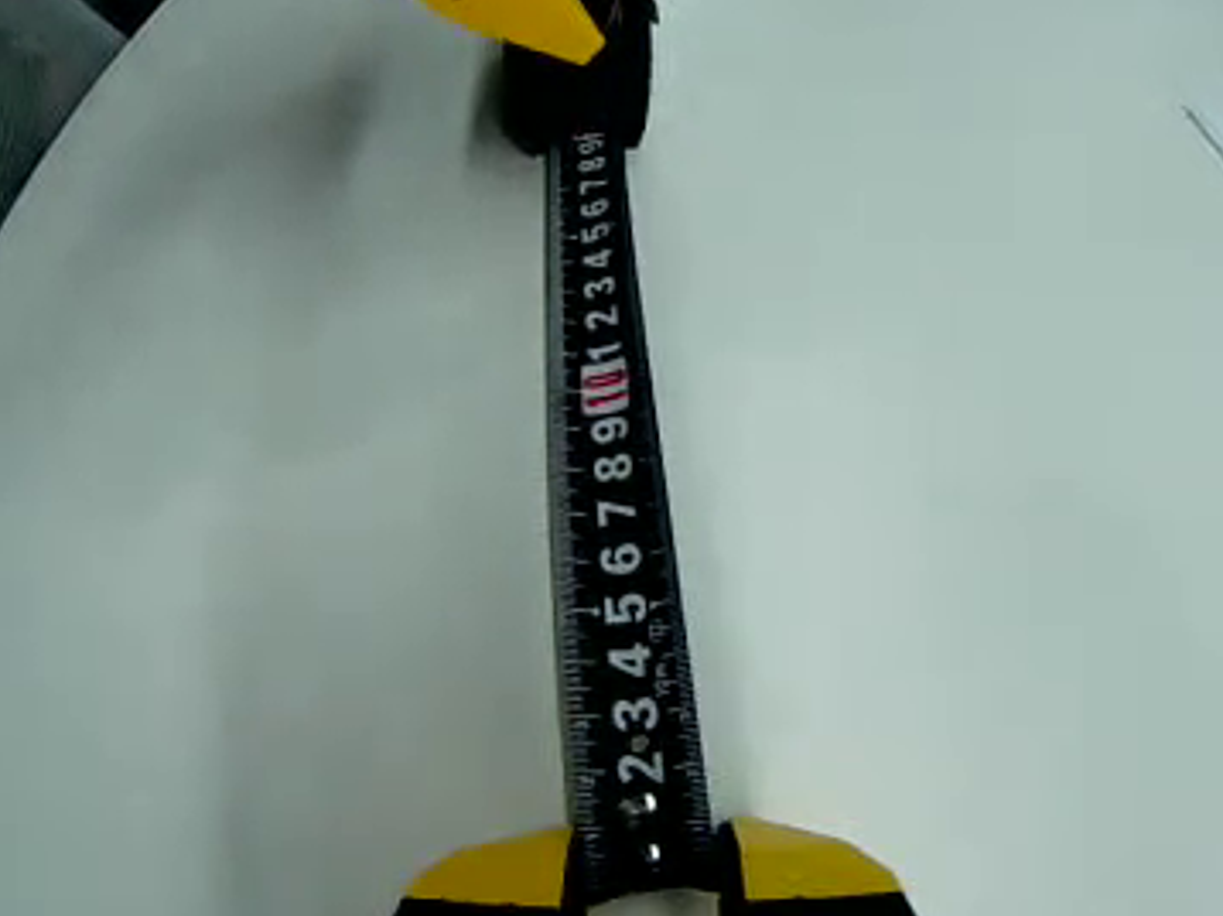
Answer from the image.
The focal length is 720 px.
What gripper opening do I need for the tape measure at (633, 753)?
2.3 centimetres
